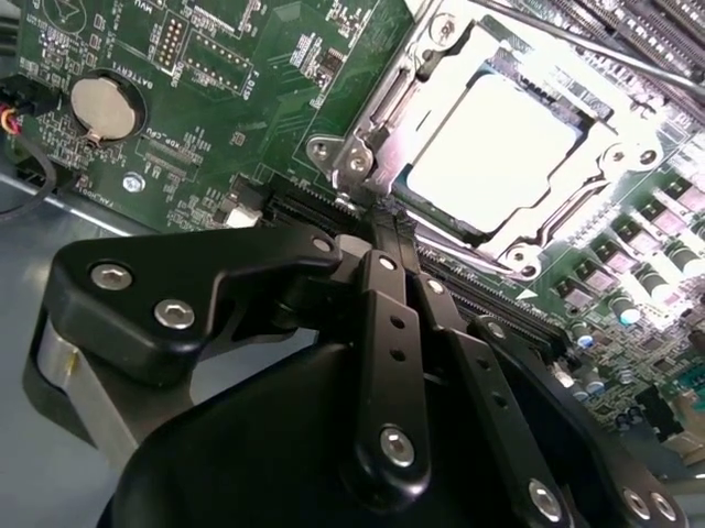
sensor-to-surface at [383, 372] distance:
76 mm
Distance (the surface at [76, 35], the surface at [111, 77]):
15 mm
lens-to-surface at [291, 263] distance:
99 mm
measured depth of the surface at [111, 77]:
134 mm
